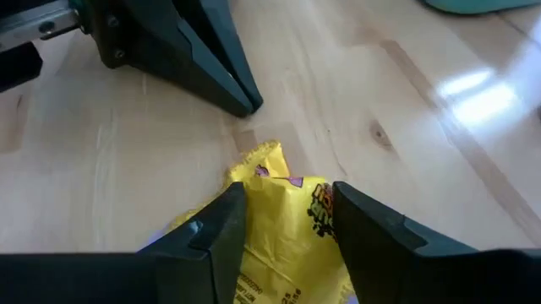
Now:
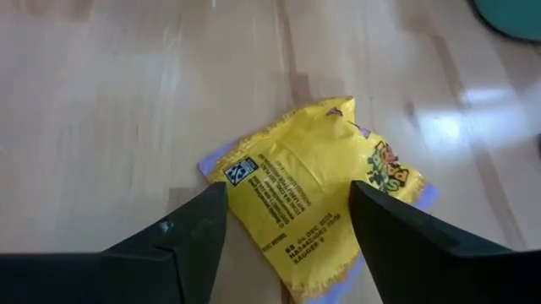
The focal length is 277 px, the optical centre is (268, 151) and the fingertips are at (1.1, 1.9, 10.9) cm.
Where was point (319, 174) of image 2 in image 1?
[263, 251]
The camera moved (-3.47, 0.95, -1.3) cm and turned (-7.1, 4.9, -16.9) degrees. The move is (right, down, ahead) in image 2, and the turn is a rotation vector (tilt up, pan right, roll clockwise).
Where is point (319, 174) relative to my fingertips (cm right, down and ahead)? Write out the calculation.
Match in image 1: (263, 251)
Lens distortion: small
Corrected for the turn = (263, 251) rotated by (7.1, -4.9, 16.9) degrees = (217, 206)
Shift in x = 217 - 319 = -102 px
Pixels from centre = 217 - 268 = -51 px
Depth = (focal length * move right - pixels from centre * move ahead) / shift = (277 * (-3.47) - (-51) * (-1.3)) / (-102) = (-961.19 - 66.3) / (-102) = -1027.49 / (-102) = 10.1 cm
Right of the camera = (x - centre x) * depth / focal length = (319 - 268) * 10.1 / 277 = 1.9 cm
Down from the camera = (y - centre y) * depth / focal length = (174 - 151) * 10.1 / 277 = 0.8 cm
From the fingertips = (right, down, depth) - fingertips = (1.9, 0.8, 10.1) - (1.1, 1.9, 10.9) = (0.8, -1.1, -0.8) cm
Would closing now pinch that exact spot? maybe
